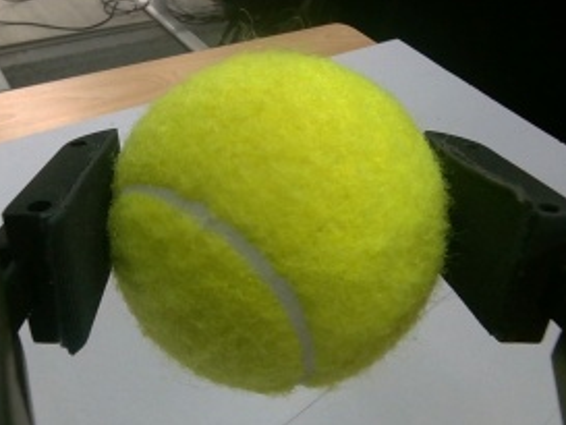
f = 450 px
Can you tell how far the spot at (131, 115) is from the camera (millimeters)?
About 407 millimeters.
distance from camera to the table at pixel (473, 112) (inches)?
About 21.8 inches.
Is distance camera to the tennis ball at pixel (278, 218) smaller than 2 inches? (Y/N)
N.
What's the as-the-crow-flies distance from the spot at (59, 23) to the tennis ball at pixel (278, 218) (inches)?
About 82.1 inches.
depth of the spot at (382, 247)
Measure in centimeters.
About 8.0 centimeters.
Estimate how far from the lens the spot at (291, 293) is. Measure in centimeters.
About 7.8 centimeters.
